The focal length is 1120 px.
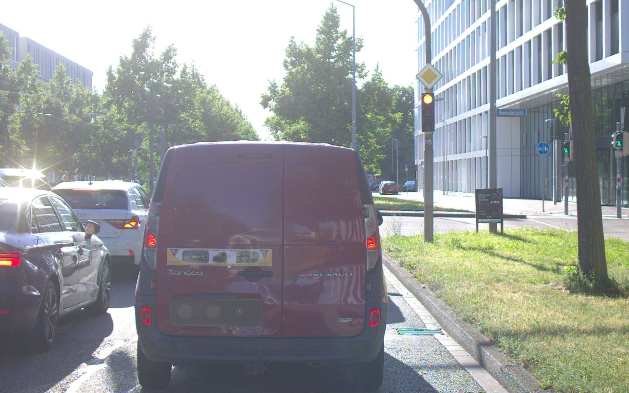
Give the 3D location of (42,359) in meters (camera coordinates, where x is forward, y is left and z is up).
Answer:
(9.35, 2.25, -1.38)

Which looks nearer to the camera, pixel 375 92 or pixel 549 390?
pixel 549 390

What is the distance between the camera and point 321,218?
7.49m

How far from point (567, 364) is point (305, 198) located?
252cm

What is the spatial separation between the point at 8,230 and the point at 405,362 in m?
3.52

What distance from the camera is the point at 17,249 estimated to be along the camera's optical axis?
9080 millimetres

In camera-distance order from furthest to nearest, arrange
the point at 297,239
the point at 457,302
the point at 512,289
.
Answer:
the point at 512,289, the point at 457,302, the point at 297,239

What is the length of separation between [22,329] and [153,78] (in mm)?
59737

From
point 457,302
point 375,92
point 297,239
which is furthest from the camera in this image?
point 375,92

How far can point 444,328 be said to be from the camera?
38.9 feet

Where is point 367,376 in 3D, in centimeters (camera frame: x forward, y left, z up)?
(785, -38, -128)

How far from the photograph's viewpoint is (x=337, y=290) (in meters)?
7.51

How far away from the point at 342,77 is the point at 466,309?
5533 centimetres

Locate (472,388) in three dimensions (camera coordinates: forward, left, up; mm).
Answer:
(8386, -1199, -1455)

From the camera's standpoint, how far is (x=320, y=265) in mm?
7485

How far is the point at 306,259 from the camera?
7481mm

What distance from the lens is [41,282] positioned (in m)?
9.23

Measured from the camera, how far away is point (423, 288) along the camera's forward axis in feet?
48.4

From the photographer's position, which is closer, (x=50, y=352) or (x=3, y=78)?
(x=50, y=352)

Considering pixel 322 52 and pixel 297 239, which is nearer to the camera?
pixel 297 239

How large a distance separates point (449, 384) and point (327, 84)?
5858 cm

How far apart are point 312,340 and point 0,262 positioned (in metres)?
2.94

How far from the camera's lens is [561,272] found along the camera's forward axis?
16801 mm
